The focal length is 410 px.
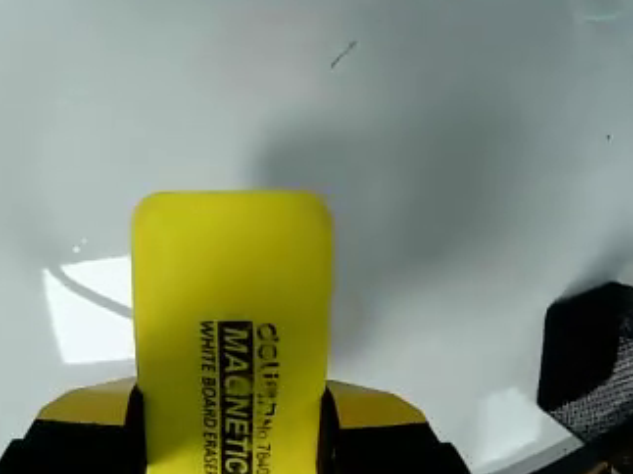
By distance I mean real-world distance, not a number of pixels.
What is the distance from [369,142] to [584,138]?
14.6 centimetres

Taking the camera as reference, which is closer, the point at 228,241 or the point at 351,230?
the point at 228,241

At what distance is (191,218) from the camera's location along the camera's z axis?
88 millimetres

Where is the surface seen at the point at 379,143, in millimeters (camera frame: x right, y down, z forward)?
(31, -43, 191)

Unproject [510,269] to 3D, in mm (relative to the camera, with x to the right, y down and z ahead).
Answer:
(108, 19, 210)

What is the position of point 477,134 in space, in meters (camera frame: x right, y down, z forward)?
(0.085, -0.051, 0.199)

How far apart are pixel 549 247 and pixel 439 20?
13.8 cm

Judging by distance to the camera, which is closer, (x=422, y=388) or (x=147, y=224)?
(x=147, y=224)

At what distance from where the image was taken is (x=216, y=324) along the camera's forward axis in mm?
88

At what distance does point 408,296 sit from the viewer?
20.2cm

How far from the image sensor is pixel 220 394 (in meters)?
0.088

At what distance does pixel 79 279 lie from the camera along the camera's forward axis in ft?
0.580

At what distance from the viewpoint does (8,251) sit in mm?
169

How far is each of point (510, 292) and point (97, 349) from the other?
0.221 m

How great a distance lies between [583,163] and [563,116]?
3.1 centimetres

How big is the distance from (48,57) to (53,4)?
3.2 cm

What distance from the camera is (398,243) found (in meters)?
0.198

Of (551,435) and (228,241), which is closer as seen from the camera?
(228,241)

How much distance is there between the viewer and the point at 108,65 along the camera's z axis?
0.550 ft

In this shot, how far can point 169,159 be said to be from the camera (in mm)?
177

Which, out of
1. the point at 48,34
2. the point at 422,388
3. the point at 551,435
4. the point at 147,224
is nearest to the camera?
the point at 147,224

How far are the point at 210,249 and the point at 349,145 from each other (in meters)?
0.117

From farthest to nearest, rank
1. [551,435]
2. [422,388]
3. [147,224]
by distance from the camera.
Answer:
[551,435]
[422,388]
[147,224]
